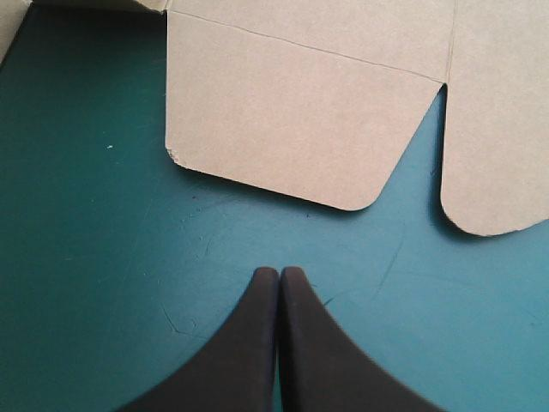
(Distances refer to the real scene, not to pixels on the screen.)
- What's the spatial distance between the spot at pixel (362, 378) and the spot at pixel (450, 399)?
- Straight line: 10.9 cm.
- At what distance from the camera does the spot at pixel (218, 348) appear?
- Its depth is about 7.8 cm.
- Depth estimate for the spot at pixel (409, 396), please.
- Roughly 6.4 cm from the viewpoint.
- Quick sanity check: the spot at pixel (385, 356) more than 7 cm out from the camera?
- yes
